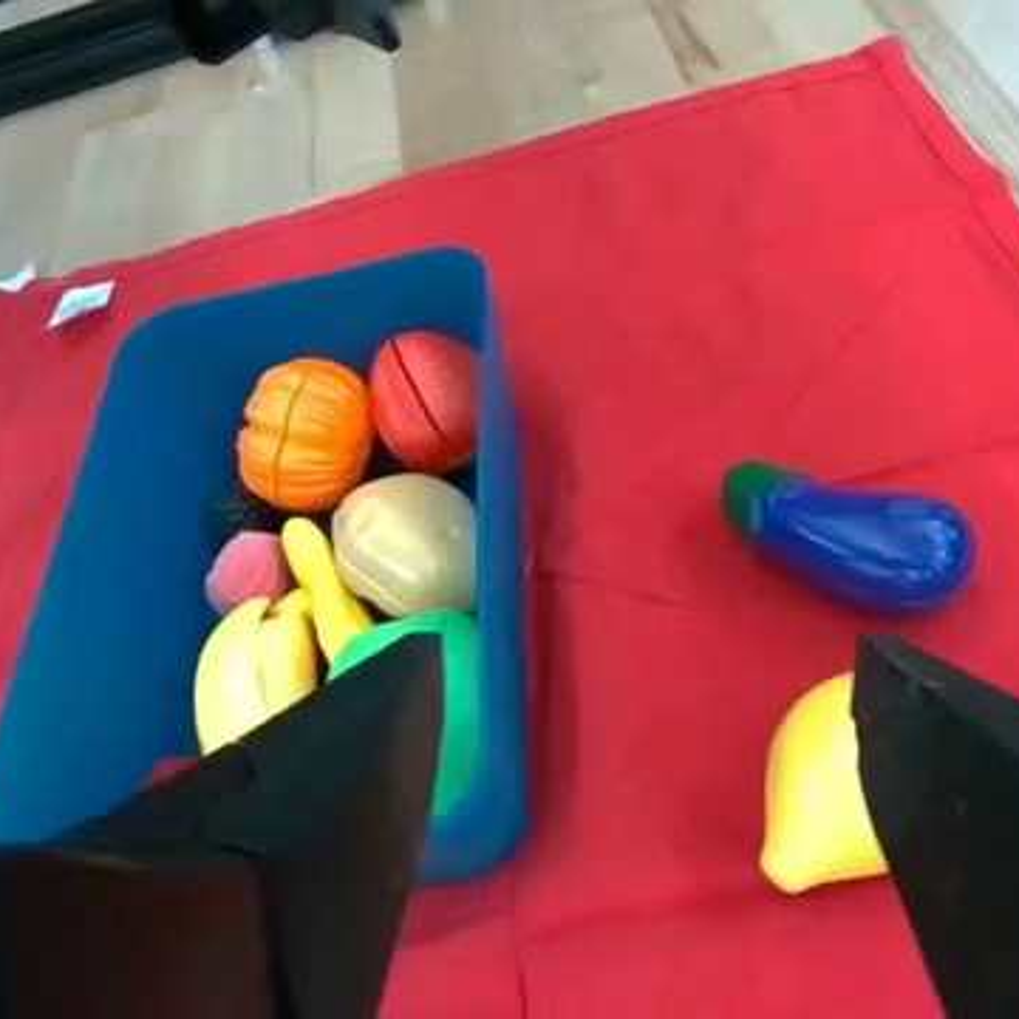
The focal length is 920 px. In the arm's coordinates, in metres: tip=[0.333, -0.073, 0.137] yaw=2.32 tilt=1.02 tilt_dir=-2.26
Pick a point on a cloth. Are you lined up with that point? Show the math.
Cloth: at (646, 711)
Where the gripper would land if it went straight down: (736, 949)
Gap right in the image: about -0.017 m
Gap up in the image: about 0.062 m
Image right, in the arm's axes = (cos(yaw), sin(yaw)) = (cos(2.32), sin(2.32)) = (-0.681, 0.732)
Image up, in the arm's axes = (-sin(yaw), cos(yaw)) = (-0.732, -0.681)
Move = gap right * image right + gap up * image up = -0.017 * (-0.681, 0.732) + 0.062 * (-0.732, -0.681) = (-0.034, -0.055) m
Target = tip + move = (0.333, -0.073) + (-0.034, -0.055) = (0.299, -0.128) m
Length of the move = sqrt((-0.034)^2 + (-0.055)^2) = 0.065 m
Lined up (within 0.02 m)? 0.065 >= 0.02, so no
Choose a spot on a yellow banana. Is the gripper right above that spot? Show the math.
Yellow banana: at (256, 675)
Where the gripper would land if it went straight down: (736, 949)
Gap right in the image: about -0.121 m
Gap up in the image: about 0.069 m
Image right, in the arm's axes = (cos(yaw), sin(yaw)) = (cos(2.32), sin(2.32)) = (-0.681, 0.732)
Image up, in the arm's axes = (-sin(yaw), cos(yaw)) = (-0.732, -0.681)
Move = gap right * image right + gap up * image up = -0.121 * (-0.681, 0.732) + 0.069 * (-0.732, -0.681) = (0.032, -0.136) m
Target = tip + move = (0.333, -0.073) + (0.032, -0.136) = (0.365, -0.209) m
Length of the move = sqrt(0.032^2 + (-0.136)^2) = 0.140 m
Lined up (within 0.02 m)? 0.140 >= 0.02, so no
